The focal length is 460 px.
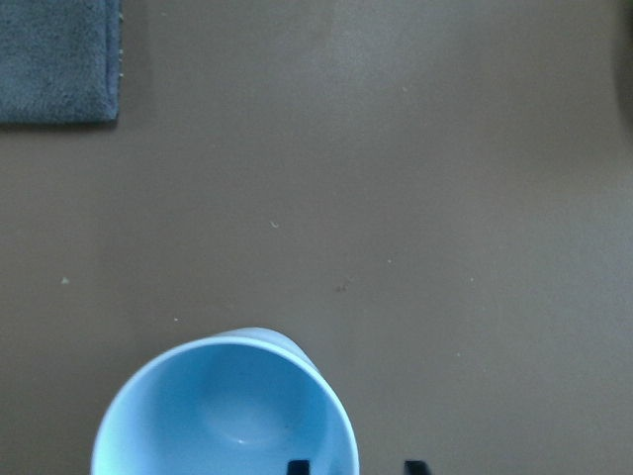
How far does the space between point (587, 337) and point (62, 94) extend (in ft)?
0.887

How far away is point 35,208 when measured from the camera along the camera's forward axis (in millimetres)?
216

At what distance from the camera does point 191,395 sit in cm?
20.4

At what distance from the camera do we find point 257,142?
0.722 feet

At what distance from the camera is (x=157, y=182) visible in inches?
8.57

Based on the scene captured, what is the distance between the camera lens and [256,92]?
22.1 centimetres

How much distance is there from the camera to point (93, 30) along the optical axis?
0.680 feet

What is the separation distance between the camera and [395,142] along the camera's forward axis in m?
0.222

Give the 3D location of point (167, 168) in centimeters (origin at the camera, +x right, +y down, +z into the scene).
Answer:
(-7.2, -3.2, 21.8)

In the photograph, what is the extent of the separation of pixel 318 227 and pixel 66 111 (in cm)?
12.7

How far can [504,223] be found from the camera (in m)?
0.221

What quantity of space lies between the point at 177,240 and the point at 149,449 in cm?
9.2

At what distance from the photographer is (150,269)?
216mm

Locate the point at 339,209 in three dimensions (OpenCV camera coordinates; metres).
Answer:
(0.011, -0.013, 0.219)

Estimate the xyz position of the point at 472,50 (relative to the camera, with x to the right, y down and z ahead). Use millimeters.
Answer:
(76, -91, 225)

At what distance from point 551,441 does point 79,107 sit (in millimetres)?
269

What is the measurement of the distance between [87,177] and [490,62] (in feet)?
0.665

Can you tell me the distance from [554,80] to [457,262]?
10.3 centimetres
